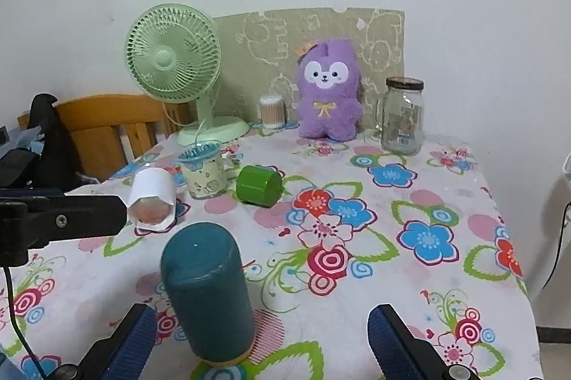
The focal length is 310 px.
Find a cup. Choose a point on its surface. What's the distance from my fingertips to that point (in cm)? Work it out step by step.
Where the fingertips would meet: at (264, 311), depth ~ 12.9 cm
Cup: at (200, 162), depth ~ 43.5 cm
Ahead = object depth - fingertip depth = 43.5 - 12.9 = 30.6 cm
Right of the fingertips ~ -8.8 cm
Down from the fingertips ~ -12.6 cm
Distance = sqrt(ahead**2 + right**2 + down**2) = sqrt(30.6**2 + (-8.8)**2 + (-12.6)**2) = 34.2 cm
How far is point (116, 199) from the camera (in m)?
0.134
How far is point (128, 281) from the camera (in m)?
0.341
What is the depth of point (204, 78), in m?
0.570
